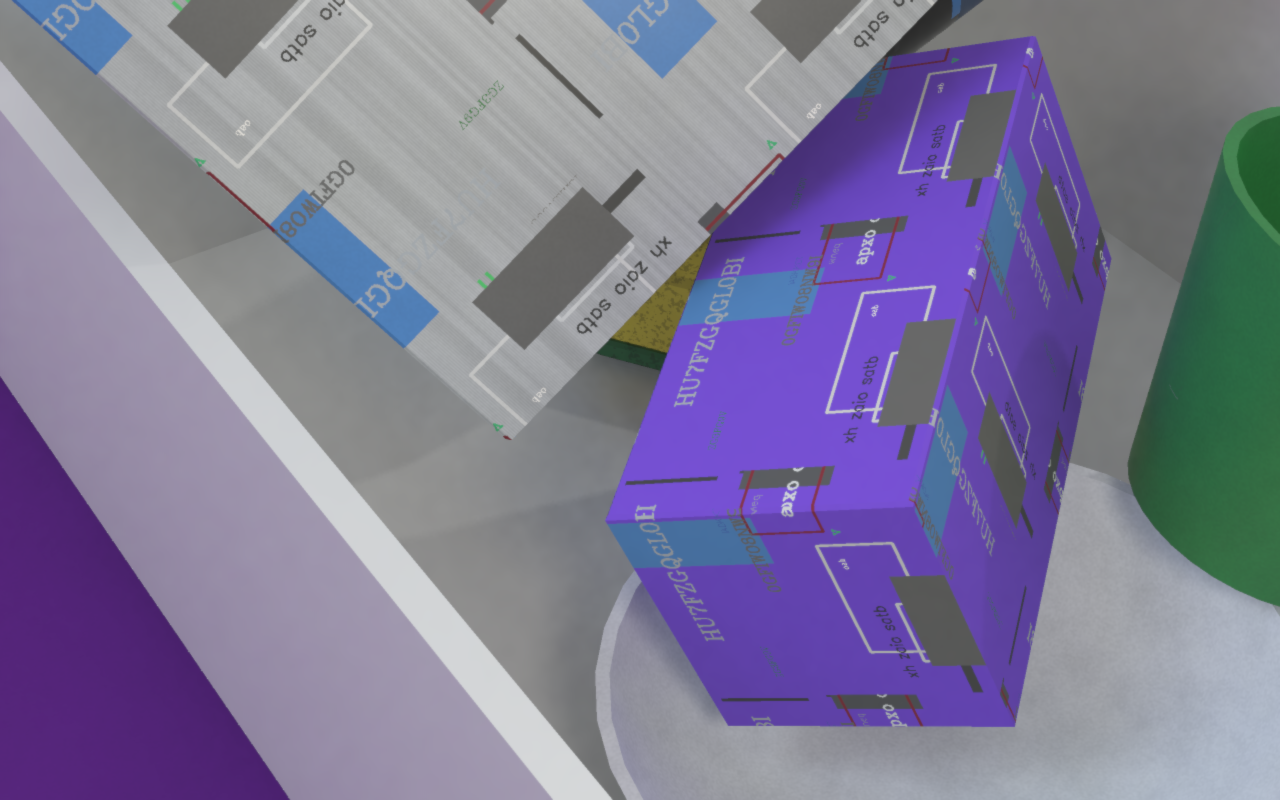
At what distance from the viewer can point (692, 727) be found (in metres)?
0.488

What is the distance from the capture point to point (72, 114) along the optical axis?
23.62 inches

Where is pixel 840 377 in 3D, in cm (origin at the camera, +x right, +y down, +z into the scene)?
(3.9, -0.4, 43.3)

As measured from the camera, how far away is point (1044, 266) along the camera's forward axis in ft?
1.579

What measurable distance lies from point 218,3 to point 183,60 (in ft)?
0.043

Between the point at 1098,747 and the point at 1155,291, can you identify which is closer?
the point at 1098,747

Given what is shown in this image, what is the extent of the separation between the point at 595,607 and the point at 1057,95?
0.221 meters

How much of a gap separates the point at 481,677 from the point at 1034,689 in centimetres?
18.9

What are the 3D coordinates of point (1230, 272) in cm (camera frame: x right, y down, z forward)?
(11.7, -2.5, 44.2)

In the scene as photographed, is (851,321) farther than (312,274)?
No

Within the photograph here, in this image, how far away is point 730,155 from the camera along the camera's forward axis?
1.500 ft

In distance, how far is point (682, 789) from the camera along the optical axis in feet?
1.546

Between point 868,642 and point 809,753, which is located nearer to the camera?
point 868,642

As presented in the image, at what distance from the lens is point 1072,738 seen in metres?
0.497

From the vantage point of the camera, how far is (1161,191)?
624mm

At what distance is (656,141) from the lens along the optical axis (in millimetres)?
454

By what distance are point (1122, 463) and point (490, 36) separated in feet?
0.720
